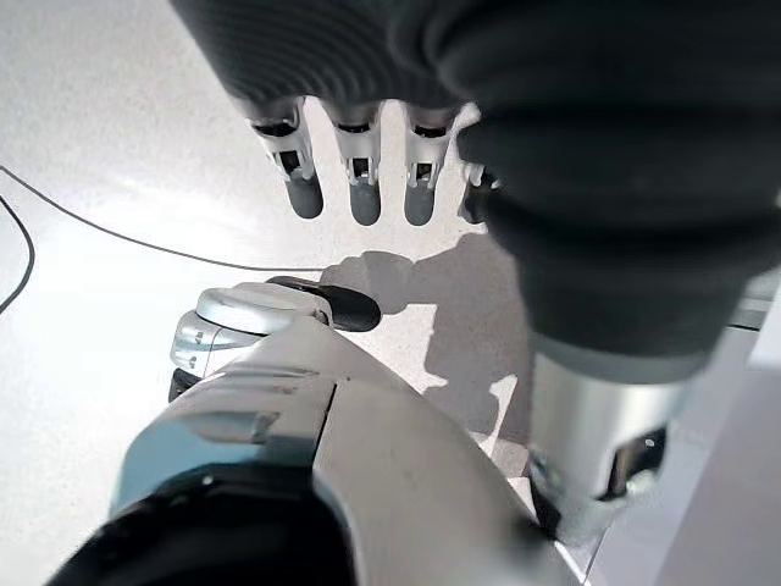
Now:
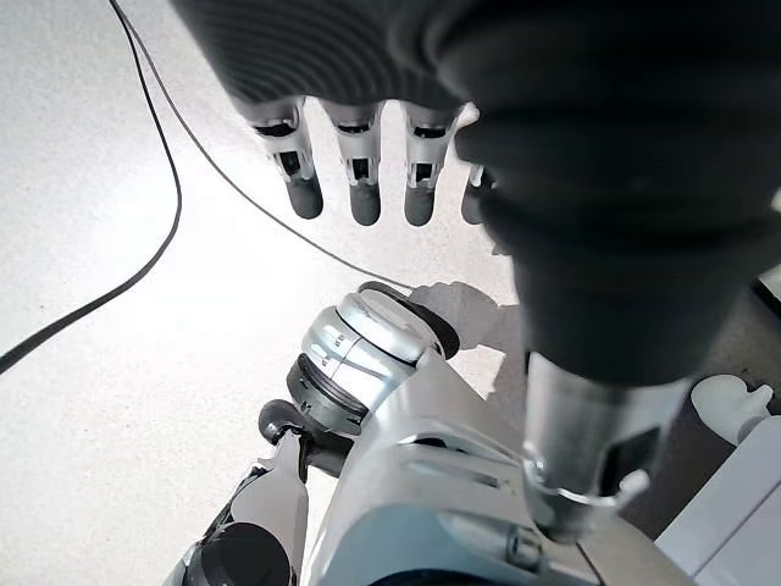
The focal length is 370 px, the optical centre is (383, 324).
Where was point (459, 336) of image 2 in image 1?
[379, 301]
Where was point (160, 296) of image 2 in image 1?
[57, 361]
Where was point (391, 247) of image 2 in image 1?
[282, 237]
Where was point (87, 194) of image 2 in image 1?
out of view
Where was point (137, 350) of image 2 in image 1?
[55, 425]
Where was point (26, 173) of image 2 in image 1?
out of view
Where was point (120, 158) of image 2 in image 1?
out of view
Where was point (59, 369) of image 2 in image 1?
out of view
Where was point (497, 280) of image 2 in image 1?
[395, 237]
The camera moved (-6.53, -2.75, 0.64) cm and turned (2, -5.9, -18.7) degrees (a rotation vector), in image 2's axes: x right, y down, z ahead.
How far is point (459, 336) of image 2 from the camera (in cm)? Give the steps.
In image 1: (379, 301)
Lens distortion: small
With the camera's turn undone = (379, 301) rotated by (-2, 5.9, 18.7) degrees = (422, 320)
Parallax in x = 422 - 459 = -37 px
Pixels from centre = 422 - 383 = 39 px
Depth = (focal length * move right - pixels from centre * move ahead) / parallax = (370 * (-6.53) - 39 * 0.64) / (-37) = (-2416.1 - 24.96) / (-37) = -2441.06 / (-37) = 66.0 cm
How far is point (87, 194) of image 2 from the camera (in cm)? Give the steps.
In image 1: out of view, so can't triangulate
Depth by eye ~ 59.3 cm
